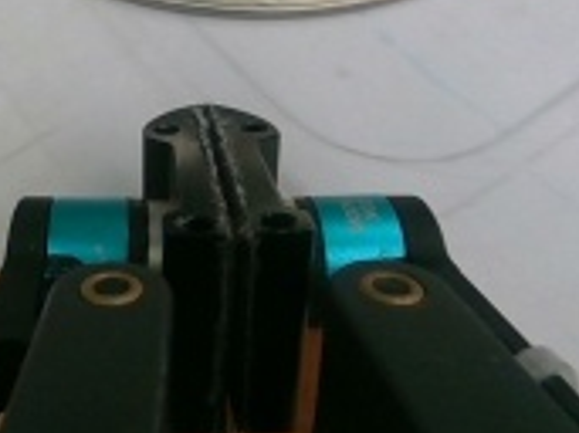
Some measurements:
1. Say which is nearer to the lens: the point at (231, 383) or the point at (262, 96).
The point at (231, 383)
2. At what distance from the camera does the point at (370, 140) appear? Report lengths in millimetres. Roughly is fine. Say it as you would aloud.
One hundred twenty-three millimetres
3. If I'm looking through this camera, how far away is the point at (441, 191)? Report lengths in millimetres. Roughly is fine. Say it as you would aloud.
One hundred twenty-one millimetres
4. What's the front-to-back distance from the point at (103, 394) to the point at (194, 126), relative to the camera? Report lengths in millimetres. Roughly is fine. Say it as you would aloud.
Thirty-five millimetres
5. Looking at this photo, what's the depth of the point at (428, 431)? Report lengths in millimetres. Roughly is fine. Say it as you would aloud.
Fifty-four millimetres
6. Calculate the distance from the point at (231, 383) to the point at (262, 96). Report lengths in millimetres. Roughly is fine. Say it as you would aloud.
Fifty-eight millimetres
